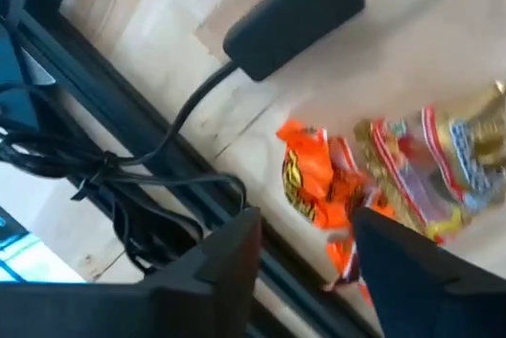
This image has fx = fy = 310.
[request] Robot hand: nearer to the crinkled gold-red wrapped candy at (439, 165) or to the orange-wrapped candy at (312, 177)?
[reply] The orange-wrapped candy.
